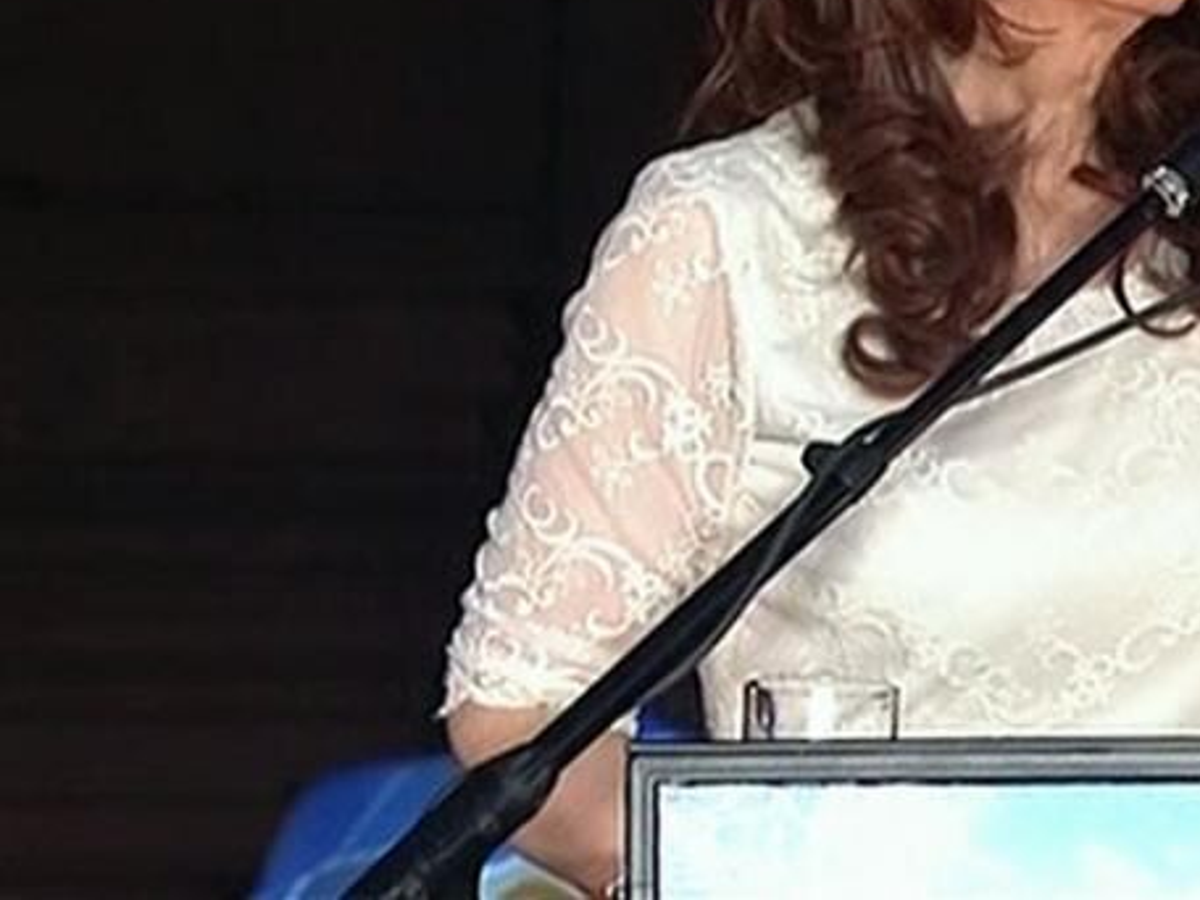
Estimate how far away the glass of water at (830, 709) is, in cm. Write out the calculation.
Endpoints: (741, 708), (899, 708)
True size ~ 6.1 cm
Size in the image = 899 - 741 = 158 px
Focal length ~ 12760 px
Depth = focal length * true size / size in the image = 12760 * 6.1 / 158 = 492.6 cm
